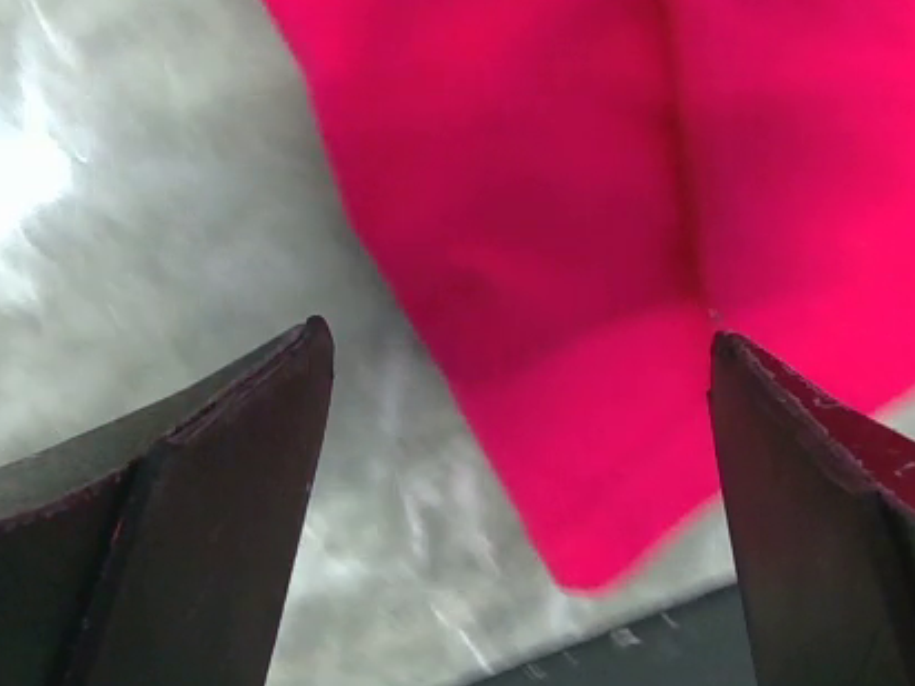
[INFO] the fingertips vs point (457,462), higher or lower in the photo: Higher.
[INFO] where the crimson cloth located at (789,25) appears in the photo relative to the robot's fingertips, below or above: Above.
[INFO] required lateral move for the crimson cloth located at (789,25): Right.
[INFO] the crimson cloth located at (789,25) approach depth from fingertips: 0.063 m.
